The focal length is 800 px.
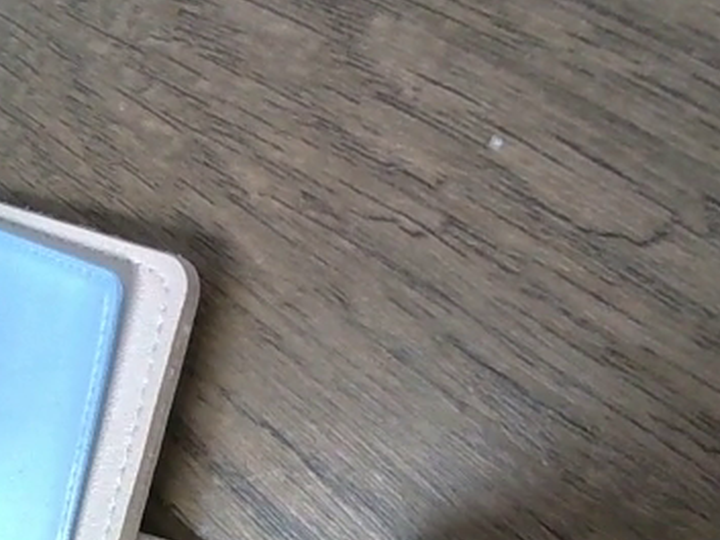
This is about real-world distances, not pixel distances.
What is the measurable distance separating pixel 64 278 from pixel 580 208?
75 mm

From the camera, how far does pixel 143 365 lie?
11.1 cm

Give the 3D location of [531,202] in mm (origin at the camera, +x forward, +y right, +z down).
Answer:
(96, 20, -8)

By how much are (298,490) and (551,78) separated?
0.203ft

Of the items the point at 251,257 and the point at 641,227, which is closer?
the point at 641,227

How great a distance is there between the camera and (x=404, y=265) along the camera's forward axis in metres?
0.10

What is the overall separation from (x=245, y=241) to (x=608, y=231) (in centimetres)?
4.9

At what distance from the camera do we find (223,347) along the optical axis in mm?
114

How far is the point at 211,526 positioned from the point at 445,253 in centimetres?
5.2

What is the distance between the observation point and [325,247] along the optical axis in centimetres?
10.8

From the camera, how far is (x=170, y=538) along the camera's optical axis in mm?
115

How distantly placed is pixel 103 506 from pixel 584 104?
0.08m

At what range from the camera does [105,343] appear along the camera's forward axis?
0.11 metres

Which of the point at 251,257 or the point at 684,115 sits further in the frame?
the point at 251,257

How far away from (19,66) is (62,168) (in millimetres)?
20

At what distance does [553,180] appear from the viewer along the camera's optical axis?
0.10m

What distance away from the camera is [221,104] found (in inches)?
4.59

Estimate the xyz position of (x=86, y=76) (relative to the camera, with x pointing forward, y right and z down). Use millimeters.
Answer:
(128, -43, -30)

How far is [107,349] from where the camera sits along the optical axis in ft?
0.37

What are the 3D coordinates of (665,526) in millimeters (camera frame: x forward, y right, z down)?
(87, 34, 29)

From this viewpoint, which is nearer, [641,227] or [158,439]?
[641,227]
